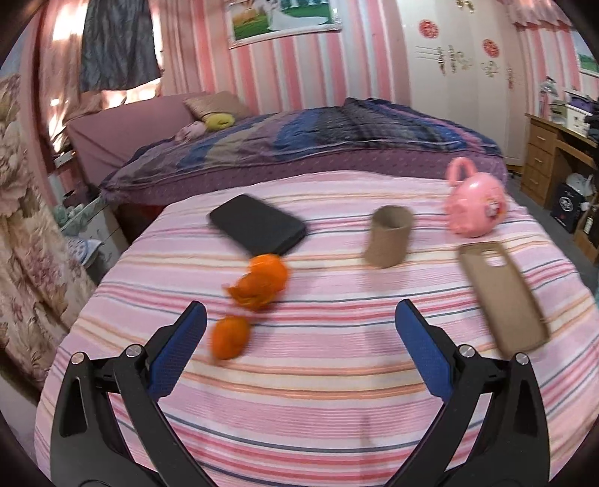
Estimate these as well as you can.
<question>Need to know how much deeper the surface at (179,253) is than the surface at (222,306).</question>
<answer>8 cm behind.</answer>
<question>depth of the surface at (419,150)</question>
<answer>It's about 70 cm away.</answer>
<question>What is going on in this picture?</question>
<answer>A gripper with two blue-padded fingers reaches over a striped cloth-covered surface with several small objects on it, in a bedroom with a bed behind.</answer>
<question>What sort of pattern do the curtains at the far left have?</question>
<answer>A floral pattern.</answer>
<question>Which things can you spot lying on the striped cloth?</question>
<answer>A black slab, orange peel and a small orange fruit-like item, a brown cardboard tube, a pink item with a handle, and a tan phone case.</answer>
<question>If you measured from the camera, would the black phone-like slab at (257,224) or the pink striped bedcover at (318,393) be closer?</question>
<answer>I'd say the pink striped bedcover.</answer>
<question>From where this photo was taken, how far away is the surface at (240,85)?</question>
<answer>229 cm from the camera.</answer>
